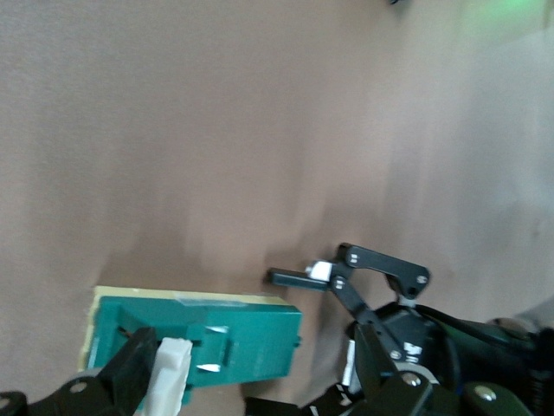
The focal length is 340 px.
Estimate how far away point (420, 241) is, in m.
0.323
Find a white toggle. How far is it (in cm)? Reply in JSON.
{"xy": [172, 373], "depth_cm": 13.1}
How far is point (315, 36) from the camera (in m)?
0.233
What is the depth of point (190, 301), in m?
0.188
